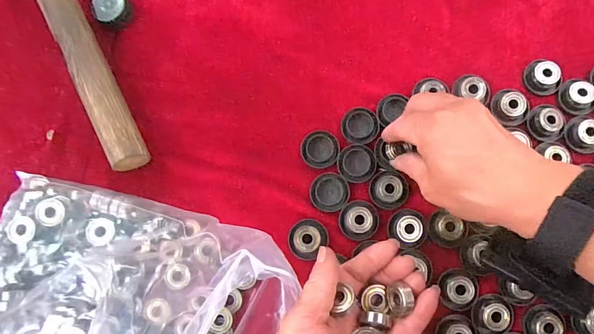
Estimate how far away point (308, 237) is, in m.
0.291
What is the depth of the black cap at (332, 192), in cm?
30.6
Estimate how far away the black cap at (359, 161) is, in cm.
30.8
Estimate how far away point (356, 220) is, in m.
0.292
